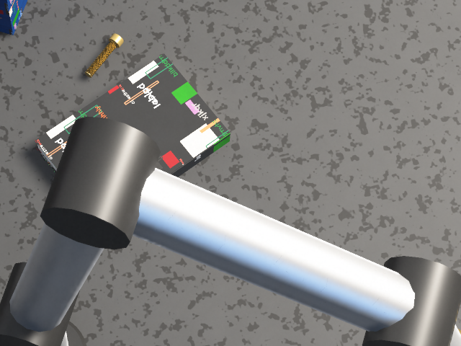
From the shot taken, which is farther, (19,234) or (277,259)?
(19,234)

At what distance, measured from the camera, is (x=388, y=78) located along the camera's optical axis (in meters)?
1.90

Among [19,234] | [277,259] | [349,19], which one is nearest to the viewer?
[277,259]

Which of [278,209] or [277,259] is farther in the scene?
[278,209]

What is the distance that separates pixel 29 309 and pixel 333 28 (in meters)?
0.60

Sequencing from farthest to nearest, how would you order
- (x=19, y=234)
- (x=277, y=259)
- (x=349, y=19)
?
1. (x=349, y=19)
2. (x=19, y=234)
3. (x=277, y=259)

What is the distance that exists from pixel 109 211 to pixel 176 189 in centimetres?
6.7

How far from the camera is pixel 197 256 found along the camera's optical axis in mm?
1251

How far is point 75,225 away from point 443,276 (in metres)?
0.32

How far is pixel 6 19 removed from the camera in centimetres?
186.9

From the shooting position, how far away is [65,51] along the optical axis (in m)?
1.90

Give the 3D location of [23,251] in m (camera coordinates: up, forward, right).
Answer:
(-0.087, 1.804, -0.227)

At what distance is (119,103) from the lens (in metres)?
1.85

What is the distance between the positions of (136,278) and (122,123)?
61.4 centimetres

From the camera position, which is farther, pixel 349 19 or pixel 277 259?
pixel 349 19

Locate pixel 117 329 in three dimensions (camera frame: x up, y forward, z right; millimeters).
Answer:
(-168, 1775, -123)

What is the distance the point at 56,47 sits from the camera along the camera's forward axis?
1900 millimetres

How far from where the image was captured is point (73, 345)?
1.73 meters

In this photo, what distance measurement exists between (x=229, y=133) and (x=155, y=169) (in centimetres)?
61.4

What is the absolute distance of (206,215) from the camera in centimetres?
123.6

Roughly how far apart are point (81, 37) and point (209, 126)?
193 millimetres

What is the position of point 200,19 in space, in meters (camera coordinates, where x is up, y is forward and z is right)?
(0.179, 1.921, -0.035)

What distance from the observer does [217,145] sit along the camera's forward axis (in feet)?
6.06
